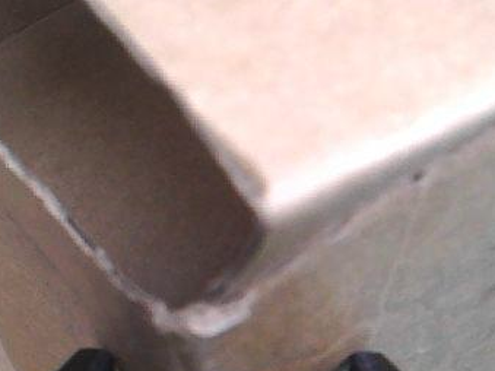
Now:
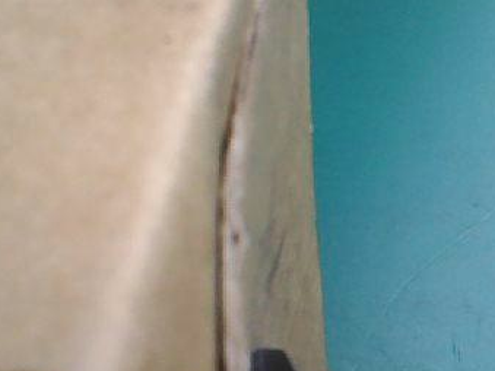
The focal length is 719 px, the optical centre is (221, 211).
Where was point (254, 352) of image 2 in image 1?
on the gripper
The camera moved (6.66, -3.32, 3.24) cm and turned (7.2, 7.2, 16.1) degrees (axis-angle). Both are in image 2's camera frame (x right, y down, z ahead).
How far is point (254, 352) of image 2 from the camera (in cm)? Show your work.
Match in image 1: it moves with the camera, so can't triangulate
Estimated depth ≈ 11.6 cm
